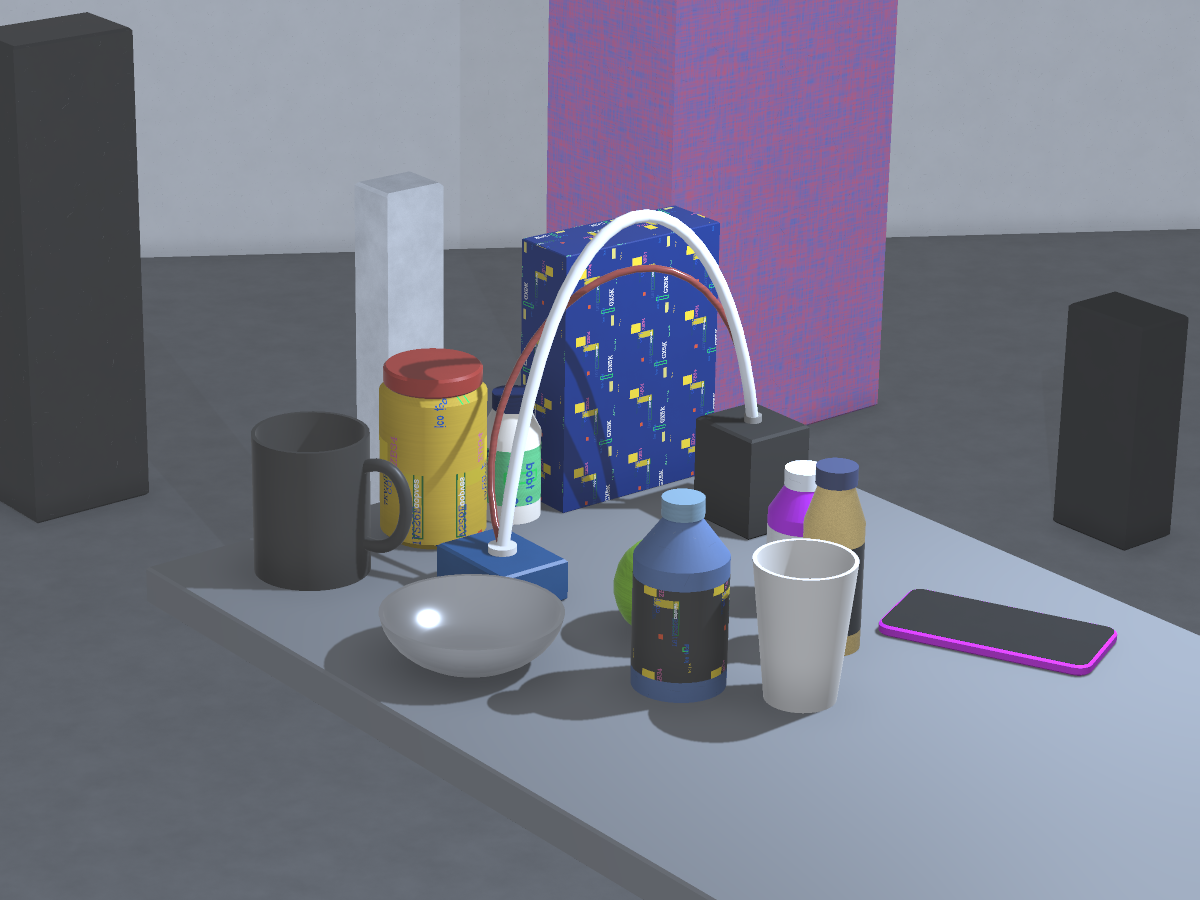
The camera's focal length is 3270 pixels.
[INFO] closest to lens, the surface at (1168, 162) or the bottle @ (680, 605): bottle @ (680, 605)
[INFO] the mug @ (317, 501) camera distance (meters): 2.38
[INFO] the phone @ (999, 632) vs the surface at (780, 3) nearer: phone @ (999, 632)
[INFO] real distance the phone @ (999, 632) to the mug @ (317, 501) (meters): 0.50
